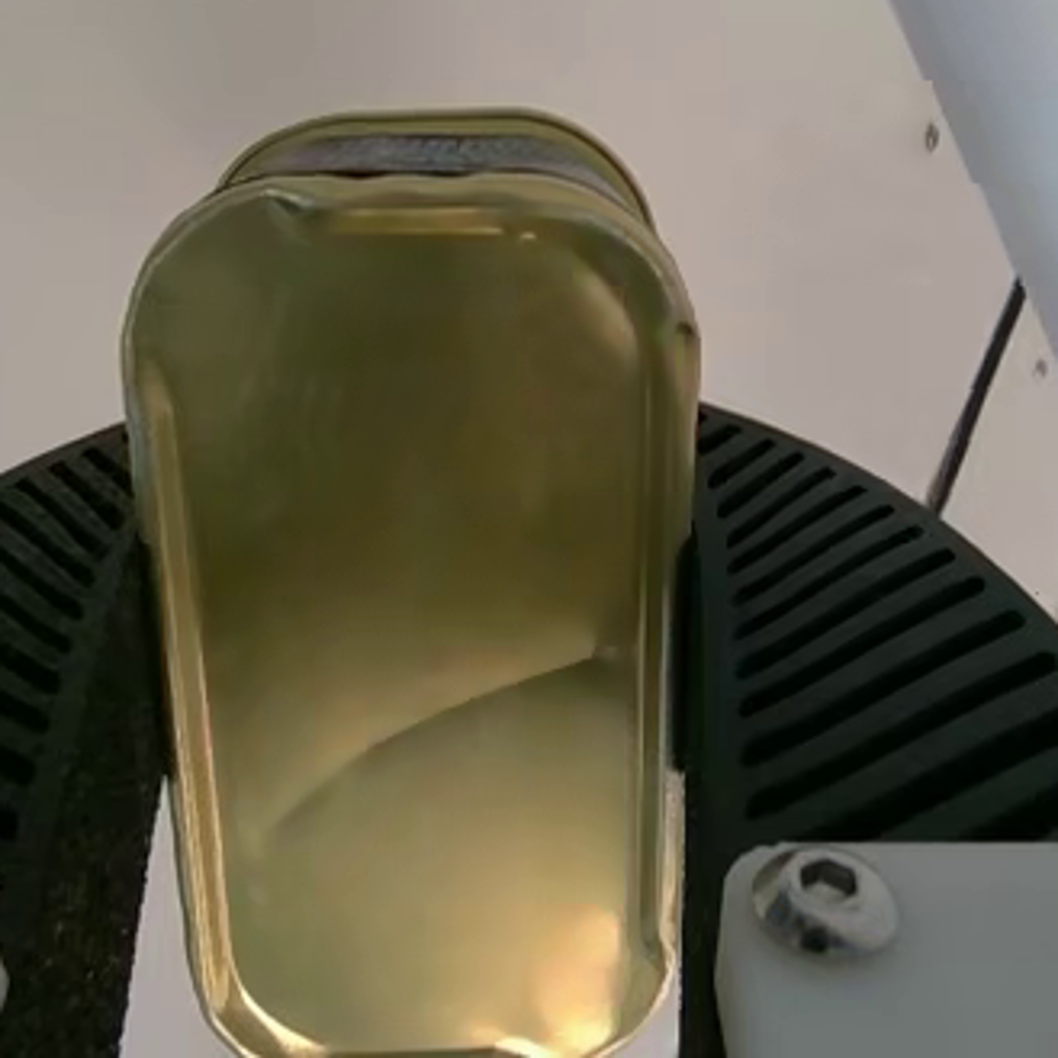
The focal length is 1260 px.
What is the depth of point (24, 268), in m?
0.31
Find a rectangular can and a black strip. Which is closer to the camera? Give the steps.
Rectangular can: at (410, 358), depth ≈ 10.5 cm
Black strip: at (1017, 297), depth ≈ 81.0 cm
Compare the depths: 10.5 < 81.0
Answer: rectangular can
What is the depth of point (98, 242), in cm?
32.3
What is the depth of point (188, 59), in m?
0.33
